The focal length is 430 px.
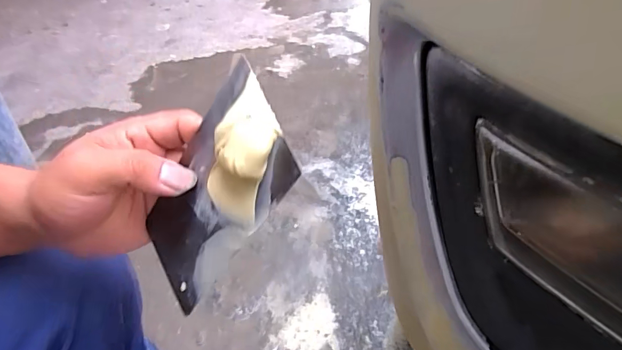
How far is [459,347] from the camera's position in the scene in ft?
0.835

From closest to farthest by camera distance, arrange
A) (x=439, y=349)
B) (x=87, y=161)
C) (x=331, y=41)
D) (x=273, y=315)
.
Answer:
(x=87, y=161) → (x=439, y=349) → (x=273, y=315) → (x=331, y=41)

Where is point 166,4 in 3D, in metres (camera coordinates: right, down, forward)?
(-0.827, -0.973, 2.442)

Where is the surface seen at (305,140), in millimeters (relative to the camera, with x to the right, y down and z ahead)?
(-15, -99, 1231)

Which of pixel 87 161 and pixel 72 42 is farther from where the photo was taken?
pixel 72 42

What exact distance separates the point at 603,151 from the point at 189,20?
2.384m

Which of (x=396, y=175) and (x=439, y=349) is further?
(x=439, y=349)

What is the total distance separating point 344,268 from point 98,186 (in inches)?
27.77

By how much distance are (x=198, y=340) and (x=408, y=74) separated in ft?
2.298

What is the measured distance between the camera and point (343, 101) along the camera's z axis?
1.419 meters

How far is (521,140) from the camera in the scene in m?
0.176

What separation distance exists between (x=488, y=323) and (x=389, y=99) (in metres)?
0.139

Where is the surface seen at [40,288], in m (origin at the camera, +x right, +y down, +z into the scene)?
(-0.208, 0.088, 0.329)

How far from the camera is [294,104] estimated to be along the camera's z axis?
4.397ft

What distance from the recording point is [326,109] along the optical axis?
1345 mm

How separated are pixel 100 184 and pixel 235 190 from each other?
73mm

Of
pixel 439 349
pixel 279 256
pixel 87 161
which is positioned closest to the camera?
pixel 87 161

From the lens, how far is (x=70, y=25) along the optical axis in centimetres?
232.6

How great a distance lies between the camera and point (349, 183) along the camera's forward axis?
42.67 inches

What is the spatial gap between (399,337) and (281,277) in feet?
0.845

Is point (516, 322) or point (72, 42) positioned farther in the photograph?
point (72, 42)

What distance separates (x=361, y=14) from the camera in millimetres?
2141

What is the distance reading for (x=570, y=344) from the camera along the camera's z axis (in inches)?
8.23
